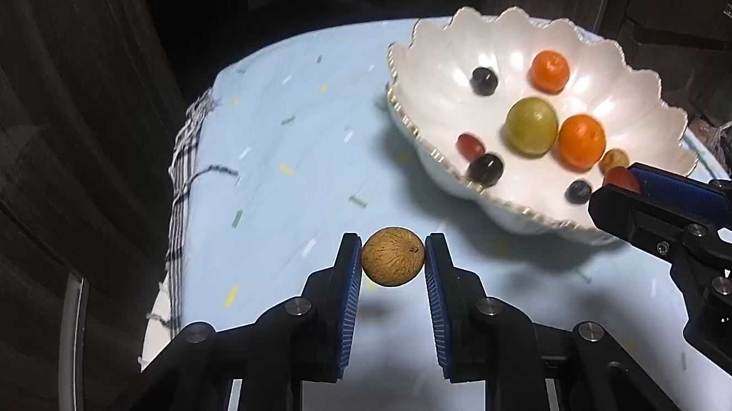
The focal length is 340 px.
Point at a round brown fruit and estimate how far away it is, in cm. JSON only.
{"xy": [392, 256], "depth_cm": 10.9}
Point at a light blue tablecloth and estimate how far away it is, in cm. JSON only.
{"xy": [298, 168], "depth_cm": 27.1}
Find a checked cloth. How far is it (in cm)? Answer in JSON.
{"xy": [182, 168], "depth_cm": 27.1}
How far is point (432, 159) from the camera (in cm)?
19.8
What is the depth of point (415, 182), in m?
0.266
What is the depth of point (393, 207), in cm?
25.0
